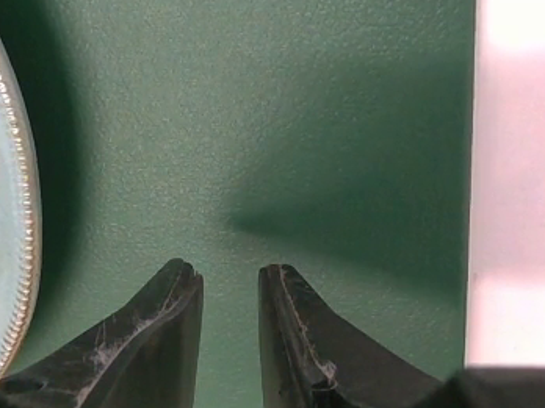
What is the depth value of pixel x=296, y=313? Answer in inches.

4.1

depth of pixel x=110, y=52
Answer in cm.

15.2

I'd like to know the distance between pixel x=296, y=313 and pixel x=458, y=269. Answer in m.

0.075

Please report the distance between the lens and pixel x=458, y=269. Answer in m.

0.164

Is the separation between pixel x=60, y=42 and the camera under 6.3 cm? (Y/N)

N

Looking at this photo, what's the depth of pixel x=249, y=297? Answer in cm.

17.7

